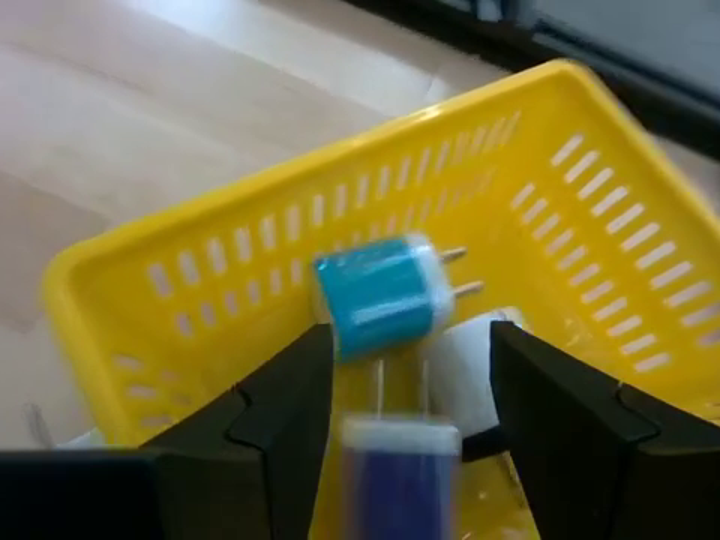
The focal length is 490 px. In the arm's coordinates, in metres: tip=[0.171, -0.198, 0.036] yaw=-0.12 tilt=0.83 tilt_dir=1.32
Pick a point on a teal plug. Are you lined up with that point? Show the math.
Teal plug: pixel (378, 302)
Spot straight below the gripper: (386, 395)
Gap right in the picture ~ -0.007 m
Gap up in the picture ~ 0.018 m
Picture right, in the arm's axes = (cos(yaw), sin(yaw)) = (cos(-0.12), sin(-0.12)) = (0.993, -0.120)
Picture up, in the arm's axes = (-sin(yaw), cos(yaw)) = (0.120, 0.993)
Move = gap right * picture right + gap up * picture up = -0.007 * (0.993, -0.120) + 0.018 * (0.120, 0.993) = (-0.005, 0.019) m
New position = tip + move = (0.171, -0.198) + (-0.005, 0.019) = (0.166, -0.179) m
Length of the move = sqrt((-0.005)**2 + 0.019**2) = 0.01965 m
Lined up (within 0.02 m)? 0.01965 < 0.02, so yes
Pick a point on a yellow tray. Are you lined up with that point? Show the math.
Yellow tray: pixel (648, 197)
Spot straight below the gripper: (386, 395)
Gap right in the picture ~ 0.072 m
Gap up in the picture ~ 0.051 m
Picture right, in the arm's axes = (cos(yaw), sin(yaw)) = (cos(-0.12), sin(-0.12)) = (0.993, -0.120)
Picture up, in the arm's axes = (-sin(yaw), cos(yaw)) = (0.120, 0.993)
Move = gap right * picture right + gap up * picture up = 0.072 * (0.993, -0.120) + 0.051 * (0.120, 0.993) = (0.078, 0.042) m
New position = tip + move = (0.171, -0.198) + (0.078, 0.042) = (0.249, -0.156) m
Length of the move = sqrt(0.078**2 + 0.042**2) = 0.089 m
Lined up (within 0.02 m)? 0.089 >= 0.02, so no
